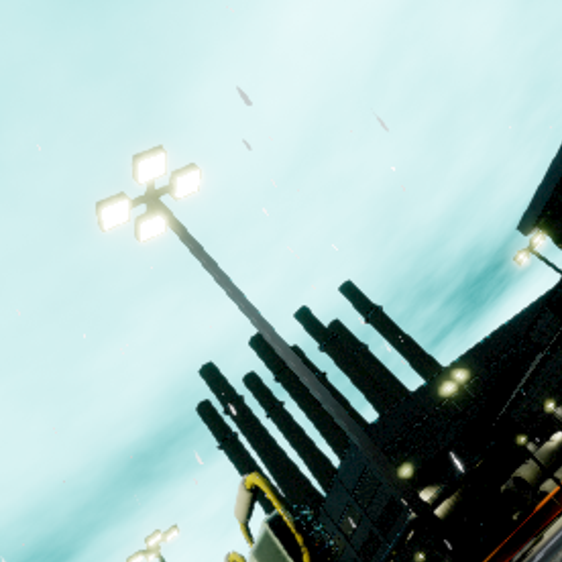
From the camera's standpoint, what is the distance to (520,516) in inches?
2145

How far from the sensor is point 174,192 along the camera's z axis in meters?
14.0

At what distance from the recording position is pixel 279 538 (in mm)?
2223

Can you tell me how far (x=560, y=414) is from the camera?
55880mm

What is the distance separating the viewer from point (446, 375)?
7067 cm

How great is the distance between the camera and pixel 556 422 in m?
56.6

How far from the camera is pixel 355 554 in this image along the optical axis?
7506 cm

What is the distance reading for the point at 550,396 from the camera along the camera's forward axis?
183 ft
